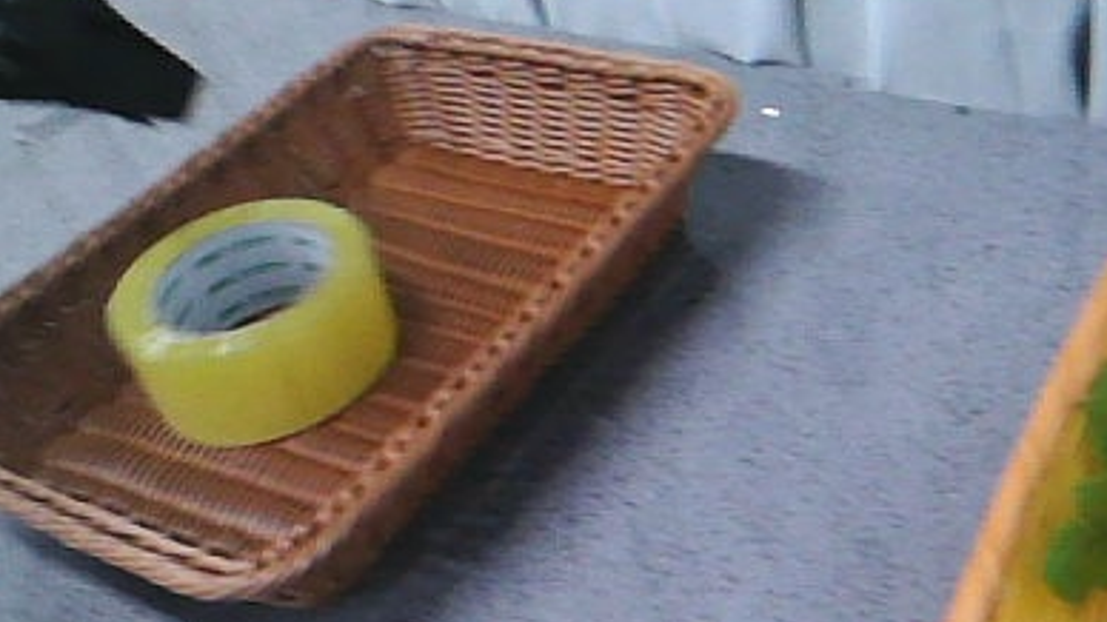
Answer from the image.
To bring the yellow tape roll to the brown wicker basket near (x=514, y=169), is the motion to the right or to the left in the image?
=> right
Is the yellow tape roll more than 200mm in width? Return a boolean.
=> False
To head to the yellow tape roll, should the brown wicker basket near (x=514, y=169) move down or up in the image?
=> down
